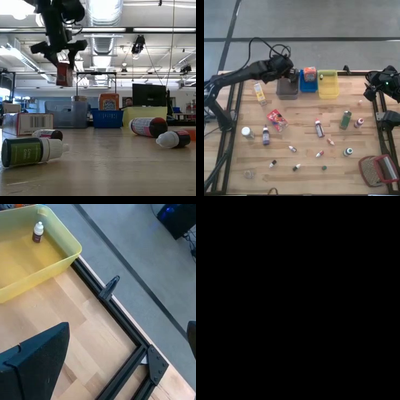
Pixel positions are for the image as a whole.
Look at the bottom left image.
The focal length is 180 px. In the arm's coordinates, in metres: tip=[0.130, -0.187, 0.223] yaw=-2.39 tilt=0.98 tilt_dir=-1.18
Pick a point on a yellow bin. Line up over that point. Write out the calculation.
Yellow bin: pixel (8, 258)
Where the gripper would land: (56, 376)
Offset right in the image ≈ -0.124 m
Offset up in the image ≈ 0.197 m
Image right, in the arm's axes = (cos(yaw), sin(yaw)) = (cos(-2.39), sin(-2.39)) = (-0.731, -0.683)
Image up, in the arm's axes = (-sin(yaw), cos(yaw)) = (0.683, -0.731)
Move = offset right × image right + offset up × image up = -0.124 × (-0.731, -0.683) + 0.197 × (0.683, -0.731) = (0.225, -0.059) m
Goal = tip + move = (0.130, -0.187) + (0.225, -0.059) = (0.355, -0.246) m
Length of the move = √(0.225² + (-0.059)²) = 0.233 m
Lined up already (within 0.02 m)? 0.233 ≥ 0.02, so no
